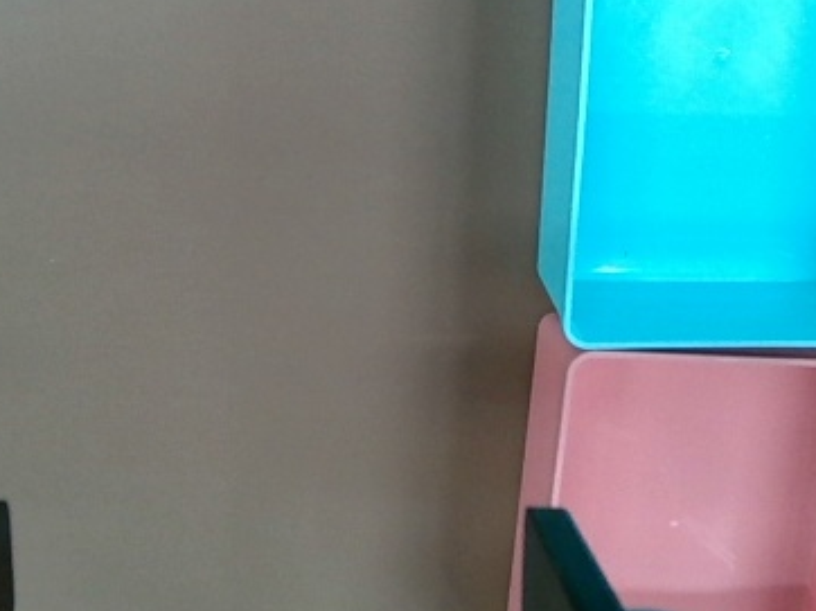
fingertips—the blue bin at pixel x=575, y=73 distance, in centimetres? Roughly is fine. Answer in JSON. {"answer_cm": 36}
